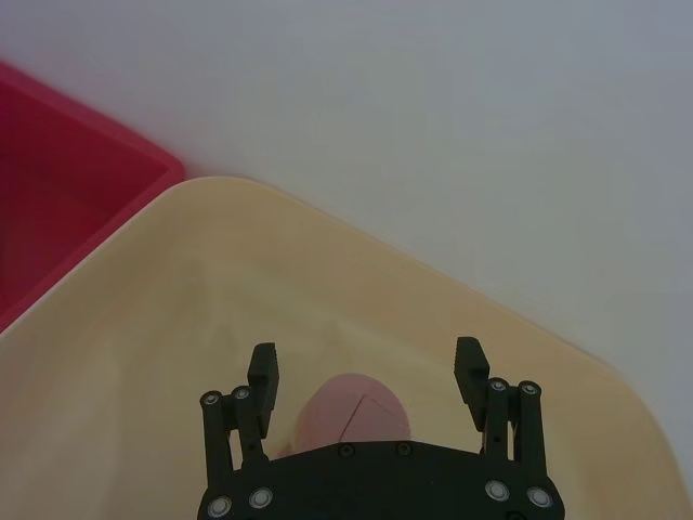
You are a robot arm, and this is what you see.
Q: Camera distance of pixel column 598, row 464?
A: Approx. 30.1 centimeters
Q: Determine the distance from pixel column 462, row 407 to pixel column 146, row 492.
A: Approx. 19.7 centimeters
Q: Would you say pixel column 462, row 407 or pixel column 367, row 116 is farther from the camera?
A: Pixel column 462, row 407
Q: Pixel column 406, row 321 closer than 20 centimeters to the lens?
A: No
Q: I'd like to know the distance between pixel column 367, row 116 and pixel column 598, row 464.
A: Approx. 28.9 centimeters
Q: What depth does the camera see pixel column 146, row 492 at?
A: Approx. 20.2 centimeters
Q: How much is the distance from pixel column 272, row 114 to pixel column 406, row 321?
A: Approx. 15.5 centimeters
